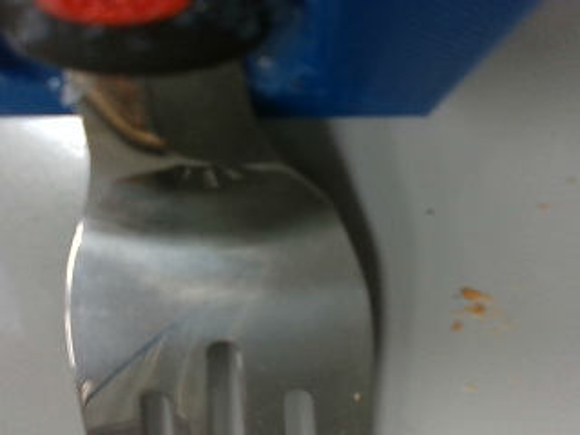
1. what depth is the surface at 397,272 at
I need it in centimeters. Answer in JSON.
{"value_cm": 8.4}
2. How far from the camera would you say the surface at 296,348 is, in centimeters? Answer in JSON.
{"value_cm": 8.3}
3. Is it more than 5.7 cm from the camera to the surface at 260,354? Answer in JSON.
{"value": true}
